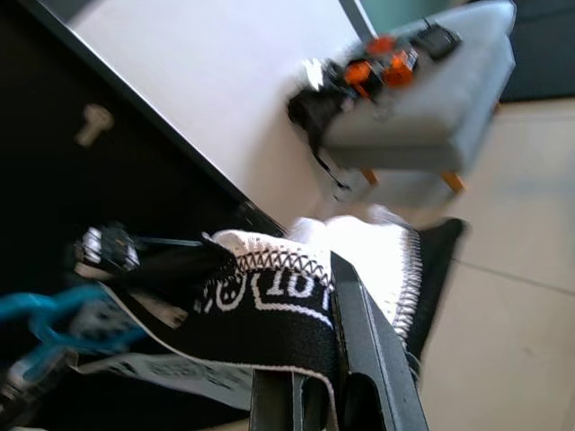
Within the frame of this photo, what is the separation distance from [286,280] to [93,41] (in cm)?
105.4

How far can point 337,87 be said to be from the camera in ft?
3.65

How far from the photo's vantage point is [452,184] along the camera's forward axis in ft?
3.56

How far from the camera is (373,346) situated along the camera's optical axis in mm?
68

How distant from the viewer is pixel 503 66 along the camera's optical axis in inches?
40.63

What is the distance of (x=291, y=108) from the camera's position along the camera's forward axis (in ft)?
3.94

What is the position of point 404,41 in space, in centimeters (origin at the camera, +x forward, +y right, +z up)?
(111.6, 36.2, 51.3)

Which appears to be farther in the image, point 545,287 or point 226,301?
point 545,287

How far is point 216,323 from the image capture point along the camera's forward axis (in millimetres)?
79

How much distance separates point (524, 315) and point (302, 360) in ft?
3.15

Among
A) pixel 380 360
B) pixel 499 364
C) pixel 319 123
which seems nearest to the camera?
pixel 380 360

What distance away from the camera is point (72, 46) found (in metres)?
0.89

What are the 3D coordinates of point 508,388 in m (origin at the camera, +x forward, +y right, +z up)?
(0.779, 0.478, -0.392)

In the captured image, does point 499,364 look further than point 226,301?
Yes

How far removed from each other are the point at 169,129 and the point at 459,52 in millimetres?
817

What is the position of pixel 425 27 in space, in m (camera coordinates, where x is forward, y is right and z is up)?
(1.075, 0.411, 0.537)

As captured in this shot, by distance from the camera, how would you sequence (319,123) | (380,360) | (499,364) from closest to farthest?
(380,360), (499,364), (319,123)

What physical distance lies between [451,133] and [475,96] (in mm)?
133

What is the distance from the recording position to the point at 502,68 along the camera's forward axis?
1.03 m

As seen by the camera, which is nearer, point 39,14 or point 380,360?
point 380,360

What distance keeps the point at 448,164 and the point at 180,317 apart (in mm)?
1000

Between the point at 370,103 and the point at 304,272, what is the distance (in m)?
1.04

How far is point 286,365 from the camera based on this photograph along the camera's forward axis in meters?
0.06
